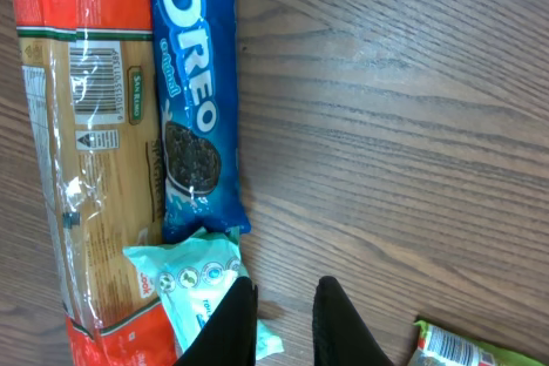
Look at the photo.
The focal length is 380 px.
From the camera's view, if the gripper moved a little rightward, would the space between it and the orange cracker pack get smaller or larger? larger
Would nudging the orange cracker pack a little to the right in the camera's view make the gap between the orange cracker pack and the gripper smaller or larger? smaller
